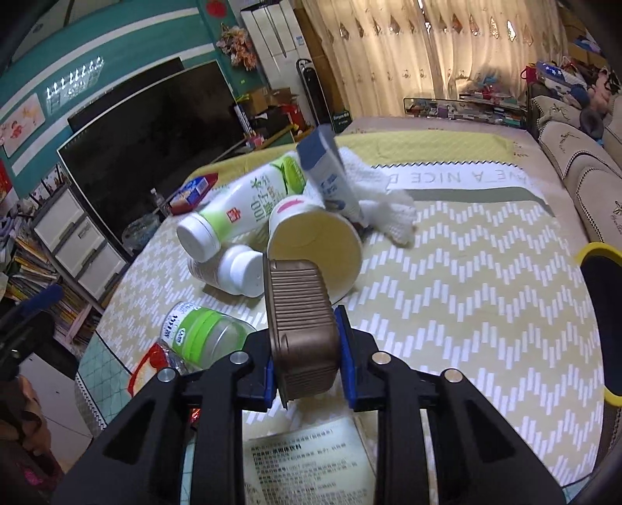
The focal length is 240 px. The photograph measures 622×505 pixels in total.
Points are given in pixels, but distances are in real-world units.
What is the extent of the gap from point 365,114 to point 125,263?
2693 mm

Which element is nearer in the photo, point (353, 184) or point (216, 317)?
point (216, 317)

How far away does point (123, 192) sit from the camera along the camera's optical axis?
45.14 inches

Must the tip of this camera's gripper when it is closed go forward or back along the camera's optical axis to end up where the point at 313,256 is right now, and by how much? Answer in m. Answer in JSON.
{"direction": "forward", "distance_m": 0.025}

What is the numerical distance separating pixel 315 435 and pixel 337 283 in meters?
0.10

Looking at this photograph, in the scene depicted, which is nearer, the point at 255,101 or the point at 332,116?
the point at 255,101

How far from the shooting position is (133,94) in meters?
1.00

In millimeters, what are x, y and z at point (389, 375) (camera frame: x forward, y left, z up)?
(69, -27, -40)

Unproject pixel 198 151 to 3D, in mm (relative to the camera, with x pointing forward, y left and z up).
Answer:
(1581, 848, 797)

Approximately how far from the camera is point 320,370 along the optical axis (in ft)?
0.27

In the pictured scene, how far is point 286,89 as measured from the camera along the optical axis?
190.6cm

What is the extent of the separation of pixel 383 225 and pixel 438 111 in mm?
2301

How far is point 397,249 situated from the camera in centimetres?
19.8

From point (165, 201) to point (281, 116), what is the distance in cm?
127.4

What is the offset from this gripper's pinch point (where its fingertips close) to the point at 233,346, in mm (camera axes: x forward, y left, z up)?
(15, 51, -24)

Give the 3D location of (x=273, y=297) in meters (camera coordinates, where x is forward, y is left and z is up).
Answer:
(0.097, 0.015, -0.018)

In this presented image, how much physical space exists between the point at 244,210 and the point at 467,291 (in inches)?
7.60

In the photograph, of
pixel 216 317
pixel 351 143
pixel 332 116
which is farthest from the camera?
pixel 332 116

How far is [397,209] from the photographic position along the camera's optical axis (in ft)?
0.63

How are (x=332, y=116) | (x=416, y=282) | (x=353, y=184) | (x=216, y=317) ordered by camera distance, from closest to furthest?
(x=216, y=317) < (x=416, y=282) < (x=353, y=184) < (x=332, y=116)

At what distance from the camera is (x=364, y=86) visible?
211.2 centimetres

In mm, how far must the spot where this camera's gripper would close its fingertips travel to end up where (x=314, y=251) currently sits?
45

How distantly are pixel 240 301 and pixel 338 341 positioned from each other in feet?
0.49

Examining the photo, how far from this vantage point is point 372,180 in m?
0.21

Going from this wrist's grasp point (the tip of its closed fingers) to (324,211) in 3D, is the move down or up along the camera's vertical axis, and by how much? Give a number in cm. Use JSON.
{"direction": "up", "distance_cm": 6.3}

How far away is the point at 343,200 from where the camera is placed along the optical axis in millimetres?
157

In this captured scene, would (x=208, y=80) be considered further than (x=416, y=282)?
Yes
